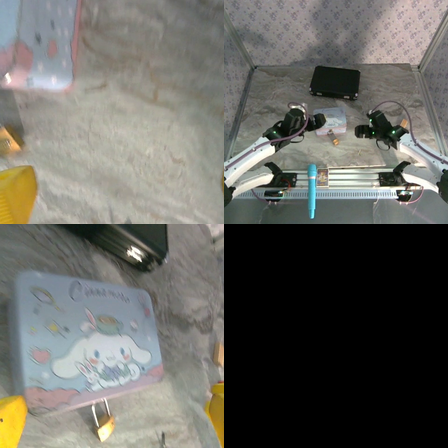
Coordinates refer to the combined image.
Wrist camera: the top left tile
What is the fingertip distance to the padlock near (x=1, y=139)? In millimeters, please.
159 millimeters
